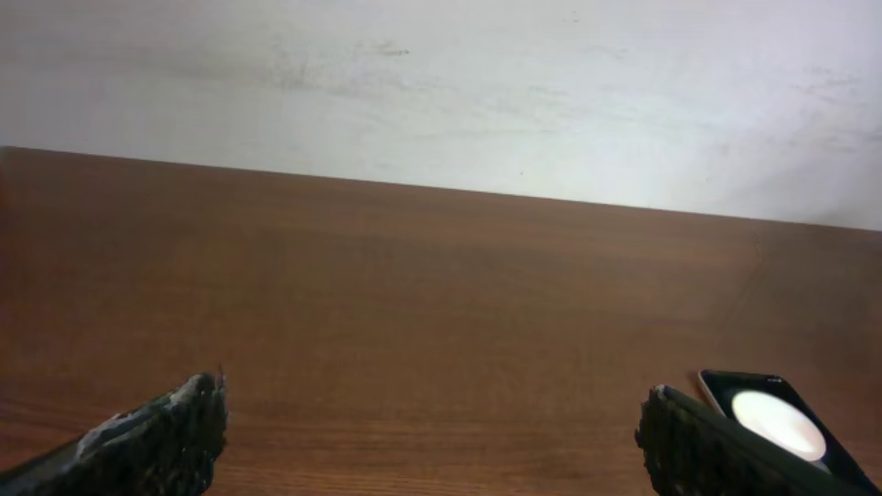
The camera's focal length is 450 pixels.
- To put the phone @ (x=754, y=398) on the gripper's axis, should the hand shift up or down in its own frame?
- down
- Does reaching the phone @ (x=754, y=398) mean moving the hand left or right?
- right
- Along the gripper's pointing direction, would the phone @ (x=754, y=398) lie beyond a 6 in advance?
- yes
